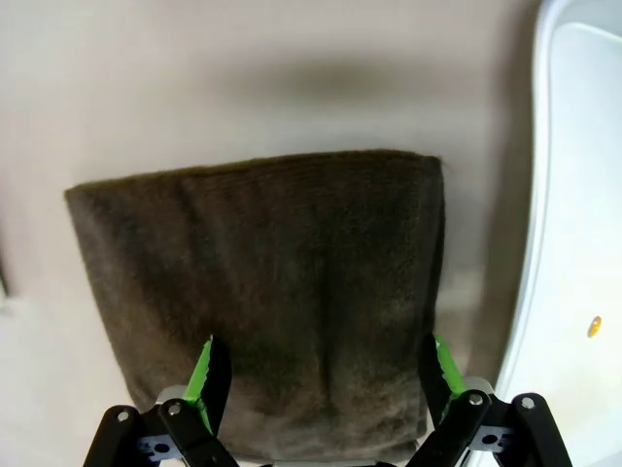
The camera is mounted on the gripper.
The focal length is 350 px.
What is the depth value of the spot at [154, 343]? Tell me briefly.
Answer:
The range from the camera to the spot at [154, 343] is 0.153 meters.
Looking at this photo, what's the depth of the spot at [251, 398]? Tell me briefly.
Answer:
The camera sees the spot at [251, 398] at a depth of 0.154 meters.
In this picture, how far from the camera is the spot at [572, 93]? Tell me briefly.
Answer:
Seen from the camera, the spot at [572, 93] lies at a depth of 0.111 meters.
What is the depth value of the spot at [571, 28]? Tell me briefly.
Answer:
From the viewpoint of this photo, the spot at [571, 28] is 0.100 meters away.
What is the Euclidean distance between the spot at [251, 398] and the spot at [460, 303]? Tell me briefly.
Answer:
The distance from the spot at [251, 398] to the spot at [460, 303] is 0.105 meters.
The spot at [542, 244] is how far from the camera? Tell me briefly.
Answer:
The spot at [542, 244] has a depth from the camera of 0.131 meters.
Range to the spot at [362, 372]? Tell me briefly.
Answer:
Seen from the camera, the spot at [362, 372] lies at a depth of 0.145 meters.
